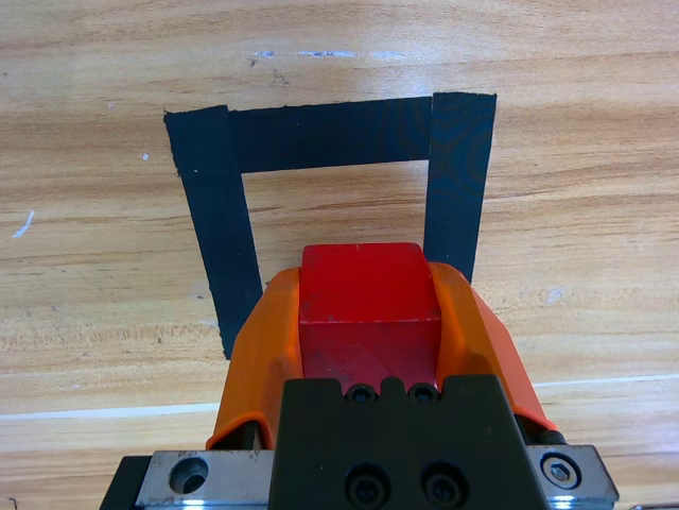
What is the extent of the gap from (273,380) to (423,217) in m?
0.083

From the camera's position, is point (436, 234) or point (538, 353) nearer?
point (436, 234)

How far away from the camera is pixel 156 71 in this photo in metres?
0.121

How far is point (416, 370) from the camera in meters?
0.121

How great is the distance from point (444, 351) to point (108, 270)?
12.4cm

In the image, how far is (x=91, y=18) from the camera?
0.114 meters

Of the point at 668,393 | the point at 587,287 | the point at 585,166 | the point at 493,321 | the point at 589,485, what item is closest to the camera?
the point at 589,485

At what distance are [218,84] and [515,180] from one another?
101 mm

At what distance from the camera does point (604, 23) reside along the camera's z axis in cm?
11.8

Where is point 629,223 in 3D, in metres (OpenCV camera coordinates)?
(0.107, -0.013, 0.152)

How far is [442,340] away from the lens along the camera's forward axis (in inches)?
4.45

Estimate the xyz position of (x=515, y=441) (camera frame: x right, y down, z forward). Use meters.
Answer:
(0.029, 0.030, 0.067)

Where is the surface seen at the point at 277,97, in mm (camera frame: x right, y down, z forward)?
(-18, -49, 126)

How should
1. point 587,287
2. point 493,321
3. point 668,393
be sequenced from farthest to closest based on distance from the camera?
point 668,393 > point 587,287 > point 493,321

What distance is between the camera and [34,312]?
16.4cm

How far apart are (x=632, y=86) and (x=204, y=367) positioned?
0.188 metres

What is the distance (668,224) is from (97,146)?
20.1cm

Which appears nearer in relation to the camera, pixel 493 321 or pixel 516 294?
pixel 493 321

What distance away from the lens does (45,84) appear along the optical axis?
0.401ft

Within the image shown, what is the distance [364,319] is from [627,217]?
11.0 centimetres

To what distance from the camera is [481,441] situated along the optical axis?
0.221 feet

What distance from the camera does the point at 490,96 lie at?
12.8 centimetres

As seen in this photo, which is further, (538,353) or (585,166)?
(538,353)
